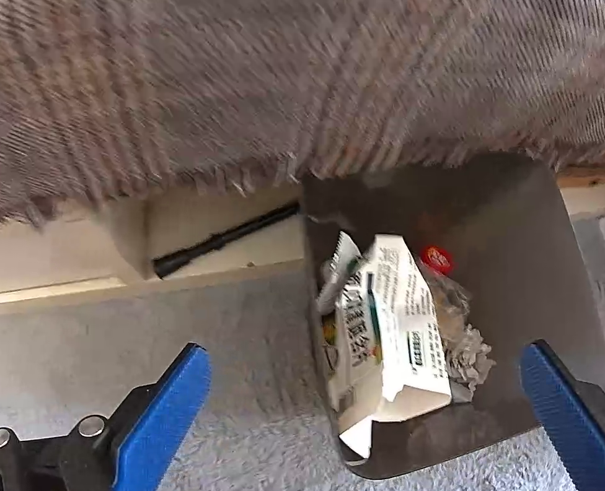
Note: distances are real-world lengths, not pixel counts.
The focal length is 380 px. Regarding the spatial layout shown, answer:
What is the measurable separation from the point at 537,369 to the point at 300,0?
13.4 centimetres

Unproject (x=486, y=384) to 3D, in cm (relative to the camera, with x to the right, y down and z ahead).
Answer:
(16.9, 13.3, 31.2)

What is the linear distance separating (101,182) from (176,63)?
0.084 meters

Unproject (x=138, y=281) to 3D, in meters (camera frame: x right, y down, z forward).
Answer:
(-0.172, 0.037, 0.372)

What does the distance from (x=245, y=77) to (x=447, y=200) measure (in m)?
0.224

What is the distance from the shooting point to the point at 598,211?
1.578 feet

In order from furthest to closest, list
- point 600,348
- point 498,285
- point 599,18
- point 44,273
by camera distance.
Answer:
1. point 44,273
2. point 498,285
3. point 600,348
4. point 599,18

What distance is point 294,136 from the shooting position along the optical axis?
0.182 m

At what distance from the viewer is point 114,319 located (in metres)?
0.387

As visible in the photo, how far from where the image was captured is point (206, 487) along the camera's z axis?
13.51 inches

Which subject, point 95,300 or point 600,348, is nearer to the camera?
point 600,348

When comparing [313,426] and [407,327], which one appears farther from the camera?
[313,426]

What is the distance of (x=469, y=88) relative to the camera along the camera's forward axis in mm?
164

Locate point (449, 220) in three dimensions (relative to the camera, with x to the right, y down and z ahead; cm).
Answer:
(13.3, -2.3, 32.9)

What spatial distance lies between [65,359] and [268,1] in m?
0.428

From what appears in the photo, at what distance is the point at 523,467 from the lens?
1.182ft

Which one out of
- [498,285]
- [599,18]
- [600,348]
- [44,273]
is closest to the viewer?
[599,18]

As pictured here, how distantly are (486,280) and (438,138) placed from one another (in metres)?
0.173

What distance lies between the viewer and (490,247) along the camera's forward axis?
312 mm

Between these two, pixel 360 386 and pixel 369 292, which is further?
pixel 369 292

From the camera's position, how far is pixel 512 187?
0.874 ft

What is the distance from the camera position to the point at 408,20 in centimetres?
12.1

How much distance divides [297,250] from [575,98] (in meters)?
0.301
